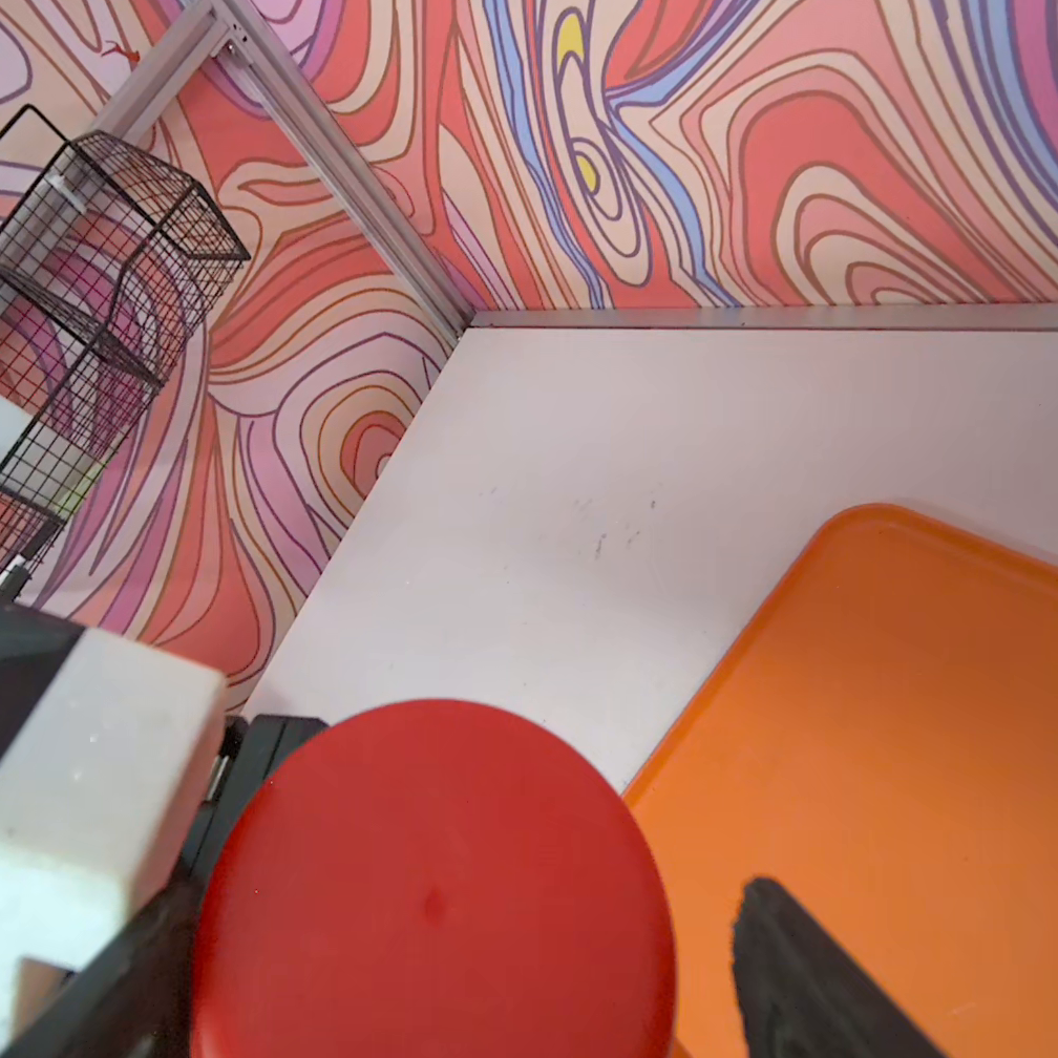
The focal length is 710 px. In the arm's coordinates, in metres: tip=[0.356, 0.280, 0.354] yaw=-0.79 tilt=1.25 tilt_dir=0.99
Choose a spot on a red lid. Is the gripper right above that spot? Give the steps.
Red lid: at (432, 976)
Going straight down, the gripper lands at: (476, 920)
Offset right in the picture ≈ 0.001 m
Offset up in the picture ≈ -0.008 m
Picture right, in the arm's axes = (cos(yaw), sin(yaw)) = (cos(-0.79), sin(-0.79)) = (0.704, -0.710)
Picture up, in the arm's axes = (-sin(yaw), cos(yaw)) = (0.710, 0.704)
Move = offset right × picture right + offset up × picture up = 0.001 × (0.704, -0.710) + (-0.008) × (0.710, 0.704) = (-0.005, -0.006) m
Goal = tip + move = (0.356, 0.280) + (-0.005, -0.006) = (0.351, 0.274) m
Length of the move = √((-0.005)² + (-0.006)²) = 0.008 m
Lined up (within 0.02 m)? 0.008 < 0.02, so yes
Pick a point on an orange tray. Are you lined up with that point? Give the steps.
Orange tray: at (1013, 766)
Going straight down, the gripper lands at: (476, 920)
Offset right in the picture ≈ 0.104 m
Offset up in the picture ≈ 0.121 m
Picture right, in the arm's axes = (cos(yaw), sin(yaw)) = (cos(-0.79), sin(-0.79)) = (0.704, -0.710)
Picture up, in the arm's axes = (-sin(yaw), cos(yaw)) = (0.710, 0.704)
Move = offset right × picture right + offset up × picture up = 0.104 × (0.704, -0.710) + 0.121 × (0.710, 0.704) = (0.159, 0.011) m
Goal = tip + move = (0.356, 0.280) + (0.159, 0.011) = (0.515, 0.291) m
Length of the move = √(0.159² + 0.011²) = 0.159 m
Lined up (within 0.02 m)? 0.159 ≥ 0.02, so no
